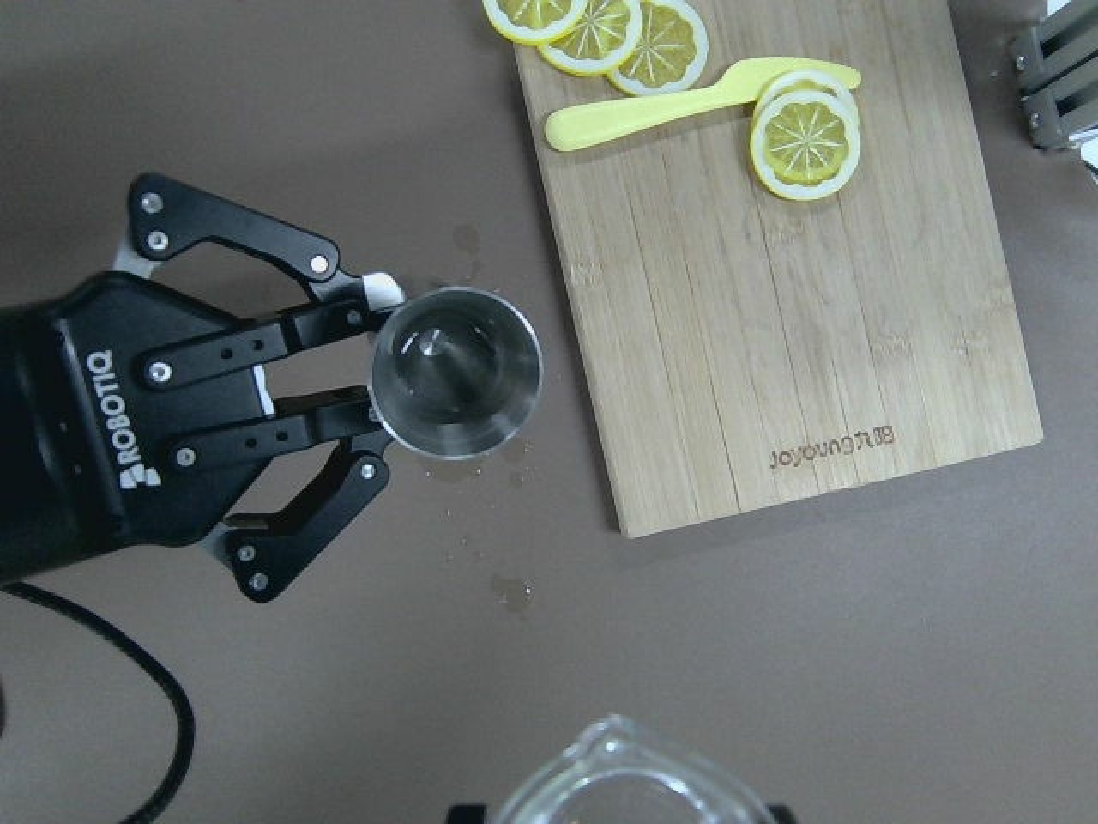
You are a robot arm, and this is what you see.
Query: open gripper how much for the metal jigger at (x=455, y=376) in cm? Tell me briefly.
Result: The width of the metal jigger at (x=455, y=376) is 5 cm.
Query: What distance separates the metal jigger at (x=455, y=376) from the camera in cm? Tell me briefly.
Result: From the lens, the metal jigger at (x=455, y=376) is about 24 cm away.
